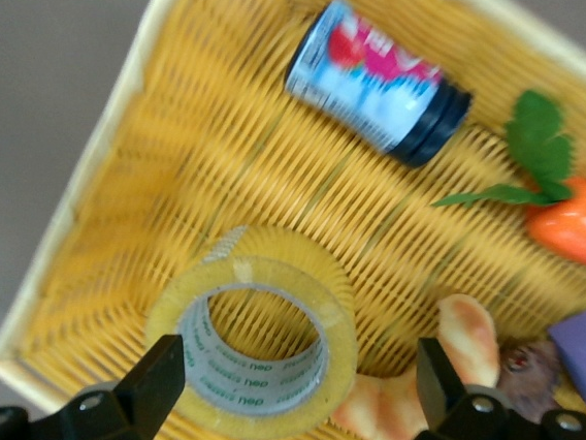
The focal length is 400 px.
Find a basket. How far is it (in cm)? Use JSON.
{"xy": [200, 150], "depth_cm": 23.2}
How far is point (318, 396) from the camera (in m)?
0.215
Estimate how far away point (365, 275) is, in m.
0.249
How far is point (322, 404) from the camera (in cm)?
21.6
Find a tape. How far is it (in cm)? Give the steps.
Pixel: (288, 281)
Edges: (145, 333), (354, 333)
Size in the image = 354 - 145 = 209 px
Real size ≈ 10.9 cm
Distance = focal length × real size / size in the image = 400 × 10.9 / 209 = 20.9 cm
